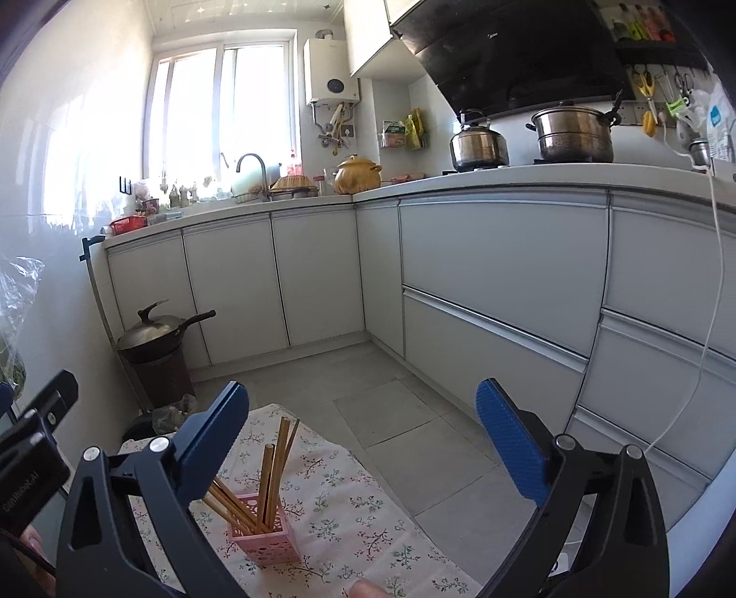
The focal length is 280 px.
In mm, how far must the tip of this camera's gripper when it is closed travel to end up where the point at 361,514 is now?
377

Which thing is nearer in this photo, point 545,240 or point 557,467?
point 557,467

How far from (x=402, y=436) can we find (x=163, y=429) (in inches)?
31.90

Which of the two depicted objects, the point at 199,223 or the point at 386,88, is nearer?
the point at 199,223

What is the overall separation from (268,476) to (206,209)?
165.1 centimetres

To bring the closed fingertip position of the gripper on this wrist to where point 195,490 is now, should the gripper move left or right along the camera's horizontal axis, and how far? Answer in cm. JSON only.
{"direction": "left", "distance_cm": 5.2}

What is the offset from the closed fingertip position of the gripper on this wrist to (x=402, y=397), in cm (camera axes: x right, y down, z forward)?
(15.4, 33.3, 94.4)

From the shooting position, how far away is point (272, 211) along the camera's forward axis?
3.805ft

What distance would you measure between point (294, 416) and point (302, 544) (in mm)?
727

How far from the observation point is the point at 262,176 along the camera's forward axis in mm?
1440

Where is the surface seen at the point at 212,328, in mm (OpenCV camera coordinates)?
(-696, 112, 1173)

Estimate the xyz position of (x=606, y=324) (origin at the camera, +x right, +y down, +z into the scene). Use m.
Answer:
(0.457, 0.038, 0.388)

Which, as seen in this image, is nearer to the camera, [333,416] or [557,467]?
[557,467]

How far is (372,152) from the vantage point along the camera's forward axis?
1582mm

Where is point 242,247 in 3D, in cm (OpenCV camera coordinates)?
(-53.1, -25.0, 114.5)

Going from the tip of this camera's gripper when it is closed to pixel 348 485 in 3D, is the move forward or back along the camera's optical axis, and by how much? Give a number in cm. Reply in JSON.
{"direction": "forward", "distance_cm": 28.9}

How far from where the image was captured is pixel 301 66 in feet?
4.75

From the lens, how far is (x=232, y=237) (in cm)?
111.4

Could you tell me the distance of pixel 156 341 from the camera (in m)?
0.80

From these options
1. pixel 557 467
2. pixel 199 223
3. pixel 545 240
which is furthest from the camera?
pixel 199 223

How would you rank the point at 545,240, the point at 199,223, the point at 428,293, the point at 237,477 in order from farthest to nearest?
the point at 199,223, the point at 428,293, the point at 545,240, the point at 237,477

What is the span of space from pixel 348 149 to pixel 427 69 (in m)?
0.85

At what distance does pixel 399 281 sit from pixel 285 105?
156.0cm

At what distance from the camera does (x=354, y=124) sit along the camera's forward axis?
166.4 cm

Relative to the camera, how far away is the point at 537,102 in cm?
76.7

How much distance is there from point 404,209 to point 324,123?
3.723 feet

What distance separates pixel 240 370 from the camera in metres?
1.29
